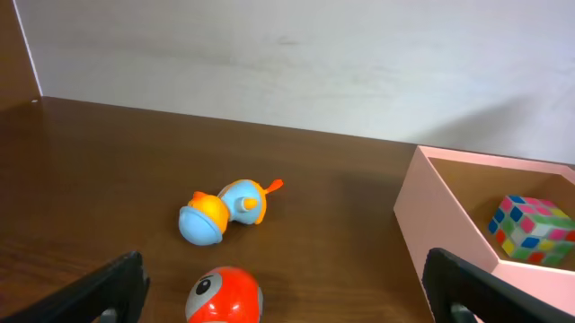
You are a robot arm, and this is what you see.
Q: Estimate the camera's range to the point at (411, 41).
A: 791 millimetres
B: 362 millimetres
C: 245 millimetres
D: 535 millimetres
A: D
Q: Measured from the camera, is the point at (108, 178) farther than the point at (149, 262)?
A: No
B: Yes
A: B
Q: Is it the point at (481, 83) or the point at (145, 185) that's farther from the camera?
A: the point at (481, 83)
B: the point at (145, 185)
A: A
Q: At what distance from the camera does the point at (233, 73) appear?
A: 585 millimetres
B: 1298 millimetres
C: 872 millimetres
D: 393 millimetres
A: A
